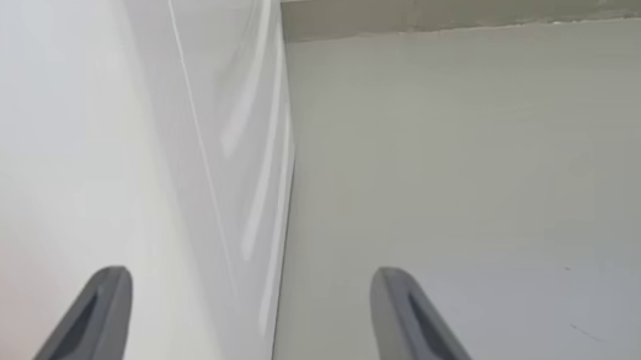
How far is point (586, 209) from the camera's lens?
0.636 metres

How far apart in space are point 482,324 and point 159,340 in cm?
31.2

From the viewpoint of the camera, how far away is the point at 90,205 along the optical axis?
258 mm

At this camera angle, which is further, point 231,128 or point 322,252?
point 322,252

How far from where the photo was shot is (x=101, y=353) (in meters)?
0.078

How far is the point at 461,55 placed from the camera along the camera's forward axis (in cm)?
87.8

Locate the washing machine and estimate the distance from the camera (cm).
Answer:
[35,54], 20.9 cm

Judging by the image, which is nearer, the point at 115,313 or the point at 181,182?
the point at 115,313

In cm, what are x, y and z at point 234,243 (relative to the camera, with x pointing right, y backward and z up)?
(-5.1, -35.4, -3.8)

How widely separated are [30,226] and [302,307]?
0.326 metres

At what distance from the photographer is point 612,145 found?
70.7cm

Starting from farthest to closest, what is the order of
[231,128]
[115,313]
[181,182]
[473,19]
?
1. [473,19]
2. [231,128]
3. [181,182]
4. [115,313]

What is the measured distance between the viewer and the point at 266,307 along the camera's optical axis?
47.5cm

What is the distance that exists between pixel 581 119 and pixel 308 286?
390 mm

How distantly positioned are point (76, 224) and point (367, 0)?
0.694 meters

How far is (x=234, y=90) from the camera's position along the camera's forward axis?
368 mm

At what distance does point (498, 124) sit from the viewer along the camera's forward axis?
0.750 meters

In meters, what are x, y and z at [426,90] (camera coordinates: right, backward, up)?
(0.133, -0.814, 0.115)
